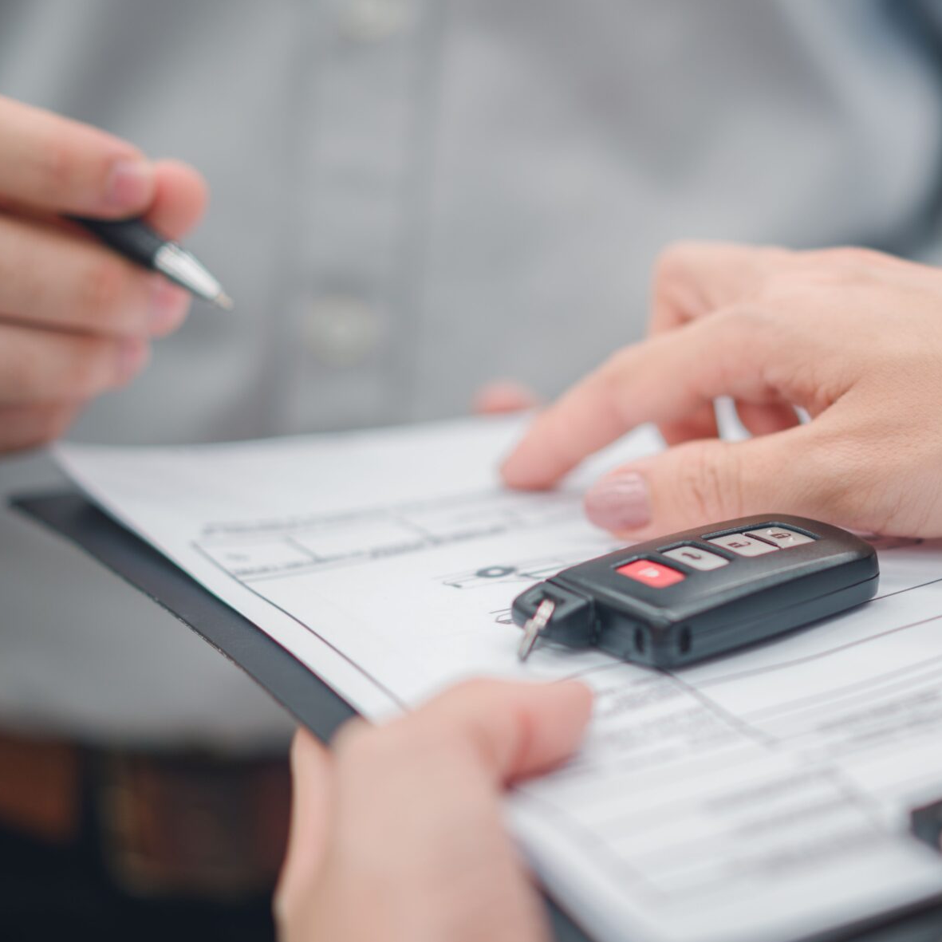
Which is further into the scene, the car key fob at <701, 591> or the spot at pixel <749, 103>?
The spot at pixel <749, 103>
I need to know which is nearer the camera, the spot at pixel <548, 484> or the spot at pixel <238, 337>.
The spot at pixel <548, 484>
The spot at pixel <487, 932> is how far from the camera (cm)?
23.8 centimetres
